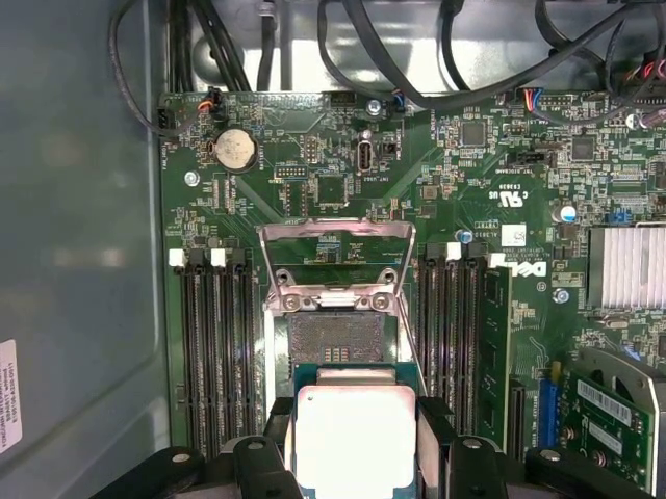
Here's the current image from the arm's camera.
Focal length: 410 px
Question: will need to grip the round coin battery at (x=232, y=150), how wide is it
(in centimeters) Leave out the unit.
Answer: 2.3

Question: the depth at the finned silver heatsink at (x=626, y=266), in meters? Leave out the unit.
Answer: 0.212

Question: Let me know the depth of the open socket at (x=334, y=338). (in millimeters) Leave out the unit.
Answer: 218

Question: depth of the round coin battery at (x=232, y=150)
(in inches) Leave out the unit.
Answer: 8.3

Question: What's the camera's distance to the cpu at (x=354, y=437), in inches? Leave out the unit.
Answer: 5.7

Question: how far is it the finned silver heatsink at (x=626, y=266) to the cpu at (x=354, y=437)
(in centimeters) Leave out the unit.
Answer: 17.1

